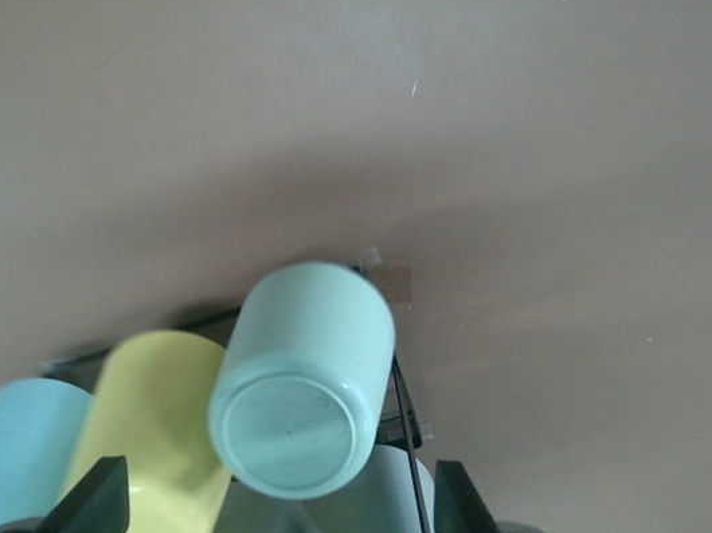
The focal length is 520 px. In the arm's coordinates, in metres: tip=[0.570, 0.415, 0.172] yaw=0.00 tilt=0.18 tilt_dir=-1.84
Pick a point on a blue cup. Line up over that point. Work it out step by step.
Blue cup: pixel (2, 474)
Going straight down, the gripper lands at: (290, 447)
Error right in the picture ≈ -0.126 m
Error up in the picture ≈ -0.036 m
Picture right, in the arm's axes = (cos(yaw), sin(yaw)) = (cos(0.00), sin(0.00)) = (1.000, 0.000)
Picture up, in the arm's axes = (-sin(yaw), cos(yaw)) = (0.000, 1.000)
Move = error right × picture right + error up × picture up = -0.126 × (1.000, 0.000) + (-0.036) × (0.000, 1.000) = (-0.126, -0.036) m
New position = tip + move = (0.570, 0.415) + (-0.126, -0.036) = (0.444, 0.379) m
Distance to move = √((-0.126)² + (-0.036)²) = 0.131 m
Lined up to begin with (within 0.02 m)? 0.131 ≥ 0.02, so no
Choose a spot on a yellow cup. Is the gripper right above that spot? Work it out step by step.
Yellow cup: pixel (148, 411)
Going straight down, the gripper lands at: (290, 447)
Error right in the picture ≈ -0.060 m
Error up in the picture ≈ -0.004 m
Picture right, in the arm's axes = (cos(yaw), sin(yaw)) = (cos(0.00), sin(0.00)) = (1.000, 0.000)
Picture up, in the arm's axes = (-sin(yaw), cos(yaw)) = (0.000, 1.000)
Move = error right × picture right + error up × picture up = -0.060 × (1.000, 0.000) + (-0.004) × (0.000, 1.000) = (-0.060, -0.004) m
New position = tip + move = (0.570, 0.415) + (-0.060, -0.004) = (0.510, 0.411) m
Distance to move = √((-0.060)² + (-0.004)²) = 0.060 m
Lined up (within 0.02 m)? 0.060 ≥ 0.02, so no
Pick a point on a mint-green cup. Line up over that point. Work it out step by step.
Mint-green cup: pixel (304, 375)
Going straight down, the gripper lands at: (290, 447)
Error right in the picture ≈ 0.005 m
Error up in the picture ≈ 0.027 m
Picture right, in the arm's axes = (cos(yaw), sin(yaw)) = (cos(0.00), sin(0.00)) = (1.000, 0.000)
Picture up, in the arm's axes = (-sin(yaw), cos(yaw)) = (0.000, 1.000)
Move = error right × picture right + error up × picture up = 0.005 × (1.000, 0.000) + 0.027 × (0.000, 1.000) = (0.005, 0.027) m
New position = tip + move = (0.570, 0.415) + (0.005, 0.027) = (0.575, 0.442) m
Distance to move = √(0.005² + 0.027²) = 0.027 m
Lined up to begin with (within 0.02 m)? 0.027 ≥ 0.02, so no
